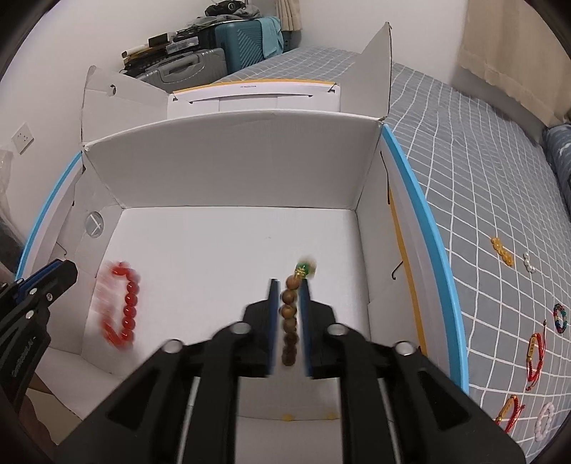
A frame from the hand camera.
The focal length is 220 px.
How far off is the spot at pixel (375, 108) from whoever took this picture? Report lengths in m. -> The estimated depth of the spot at pixel (375, 108) from the camera is 0.17 metres.
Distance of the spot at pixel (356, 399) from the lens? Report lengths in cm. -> Relative to the camera, the spot at pixel (356, 399) sits at a depth of 4 centimetres.
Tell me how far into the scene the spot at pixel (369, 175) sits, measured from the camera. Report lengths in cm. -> The camera sees the spot at pixel (369, 175) at a depth of 19 centimetres.
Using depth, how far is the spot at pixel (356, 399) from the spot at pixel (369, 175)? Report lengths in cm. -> Measured in 3D, the distance from the spot at pixel (356, 399) to the spot at pixel (369, 175) is 19 centimetres.
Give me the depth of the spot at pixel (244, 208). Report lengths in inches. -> Measured from the camera, the spot at pixel (244, 208) is 10 inches away.
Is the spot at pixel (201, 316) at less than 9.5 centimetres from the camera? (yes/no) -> No
